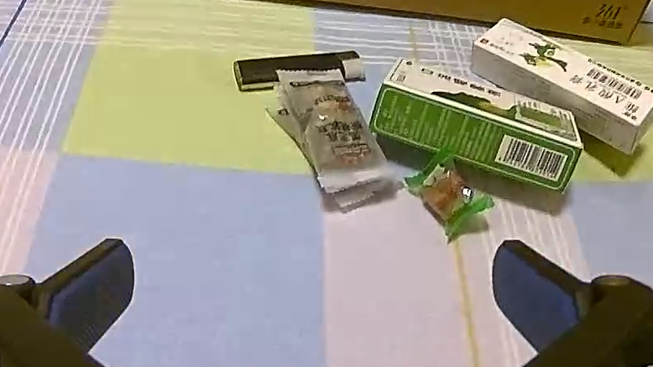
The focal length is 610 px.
<question>Suppose the picture is shown in a mirror. Does the small green-wrapped candy at pixel [449, 192] then appear on the left?</question>
<answer>yes</answer>
<question>If the two objects switched spots, which would shift left in the camera's view, the small green-wrapped candy at pixel [449, 192] or the black bar?</question>
<answer>the small green-wrapped candy</answer>
<question>Which of the black bar or the grey snack packet at pixel [330, 137] survives longer if the picture is cropped downward from its top?</question>
<answer>the grey snack packet</answer>
